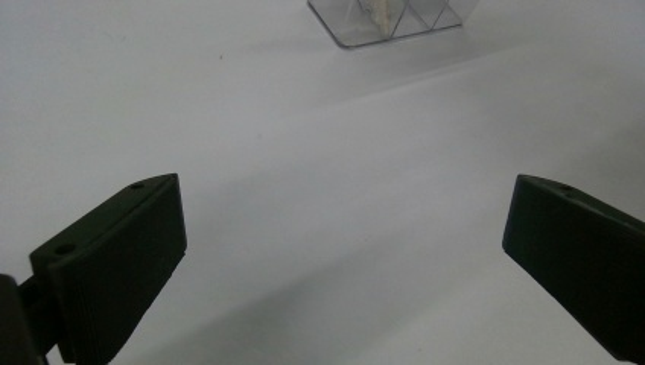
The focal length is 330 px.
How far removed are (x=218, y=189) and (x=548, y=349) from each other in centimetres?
18.0

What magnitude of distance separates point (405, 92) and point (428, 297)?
0.440 feet

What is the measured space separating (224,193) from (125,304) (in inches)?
3.94

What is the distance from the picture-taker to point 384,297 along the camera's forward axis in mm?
155

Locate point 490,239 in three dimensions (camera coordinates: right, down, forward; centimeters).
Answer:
(9.3, 3.1, 18.3)

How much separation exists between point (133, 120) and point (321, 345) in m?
0.145

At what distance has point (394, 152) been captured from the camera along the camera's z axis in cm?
19.7

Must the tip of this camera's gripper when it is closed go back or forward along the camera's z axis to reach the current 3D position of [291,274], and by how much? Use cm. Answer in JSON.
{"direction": "forward", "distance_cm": 3.9}

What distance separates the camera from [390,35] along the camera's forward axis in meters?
0.249

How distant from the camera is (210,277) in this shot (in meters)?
0.143

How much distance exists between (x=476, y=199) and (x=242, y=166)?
135mm

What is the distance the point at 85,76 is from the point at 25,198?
73 millimetres

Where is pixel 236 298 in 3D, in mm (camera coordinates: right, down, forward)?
(-37, 50, 141)

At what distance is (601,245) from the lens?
67 millimetres

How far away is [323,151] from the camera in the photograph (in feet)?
0.614

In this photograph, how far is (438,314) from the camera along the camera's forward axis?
0.157 metres

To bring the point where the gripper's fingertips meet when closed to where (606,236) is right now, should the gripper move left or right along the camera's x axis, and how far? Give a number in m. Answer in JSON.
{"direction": "right", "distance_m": 0.047}

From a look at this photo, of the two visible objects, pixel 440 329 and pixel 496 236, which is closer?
pixel 440 329

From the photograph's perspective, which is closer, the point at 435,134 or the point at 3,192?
the point at 3,192

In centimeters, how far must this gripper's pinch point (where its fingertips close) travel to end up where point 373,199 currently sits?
7.0

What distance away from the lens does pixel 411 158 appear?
0.649 ft

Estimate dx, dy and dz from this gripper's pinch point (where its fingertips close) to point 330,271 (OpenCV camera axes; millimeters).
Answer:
(-6, 40, 44)

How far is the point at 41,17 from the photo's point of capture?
189mm

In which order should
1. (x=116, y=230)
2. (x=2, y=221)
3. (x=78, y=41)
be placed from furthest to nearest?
(x=78, y=41) → (x=2, y=221) → (x=116, y=230)

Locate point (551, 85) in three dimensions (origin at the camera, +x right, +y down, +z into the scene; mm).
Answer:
(185, -79, 265)

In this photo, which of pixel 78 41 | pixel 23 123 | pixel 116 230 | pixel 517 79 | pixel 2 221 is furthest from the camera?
pixel 517 79

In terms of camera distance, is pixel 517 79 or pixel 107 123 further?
pixel 517 79
